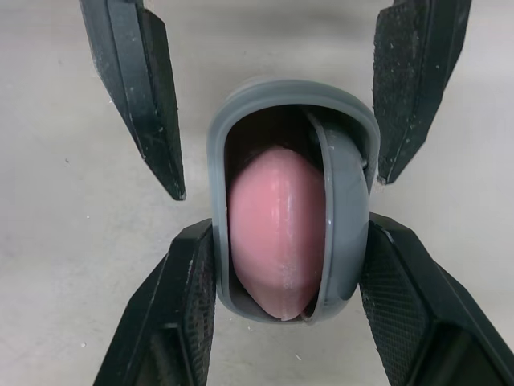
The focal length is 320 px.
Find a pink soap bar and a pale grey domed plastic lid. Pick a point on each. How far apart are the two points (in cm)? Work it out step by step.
Pink soap bar: pixel (277, 195), depth ≈ 6.7 cm
Pale grey domed plastic lid: pixel (348, 149), depth ≈ 7.4 cm
Gap across the image ≈ 2.0 cm
Depth gap = 7.4 - 6.7 = 0.7 cm
Total distance = √(gap across the image² + depth gap²) = √(2.0² + 0.7²) = 2.1 cm
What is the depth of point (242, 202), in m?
0.073
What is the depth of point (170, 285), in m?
0.064
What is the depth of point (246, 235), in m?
0.072
